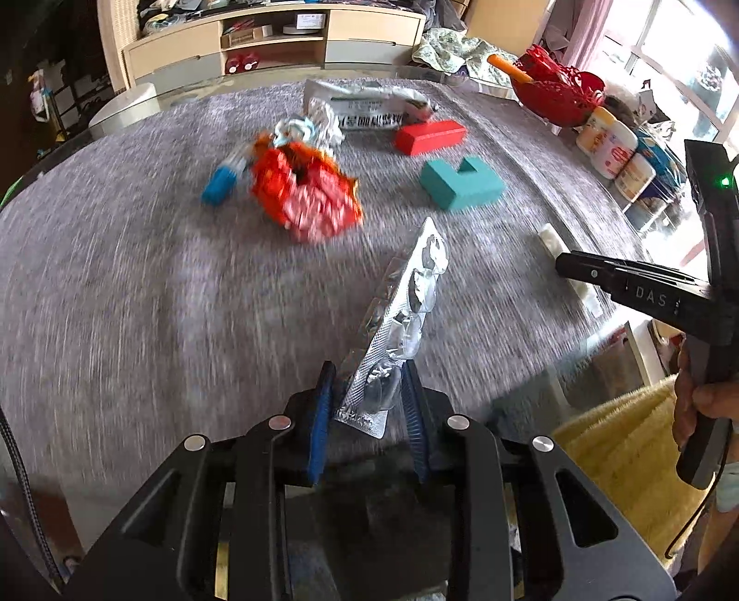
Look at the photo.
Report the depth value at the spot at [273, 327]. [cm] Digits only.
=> 13.5
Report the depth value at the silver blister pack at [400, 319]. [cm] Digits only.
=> 12.8
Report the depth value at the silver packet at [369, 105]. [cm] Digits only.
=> 19.5
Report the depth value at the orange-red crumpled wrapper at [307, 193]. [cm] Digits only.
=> 14.7
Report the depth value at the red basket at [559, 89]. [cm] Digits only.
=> 31.3
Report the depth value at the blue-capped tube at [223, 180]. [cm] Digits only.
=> 16.3
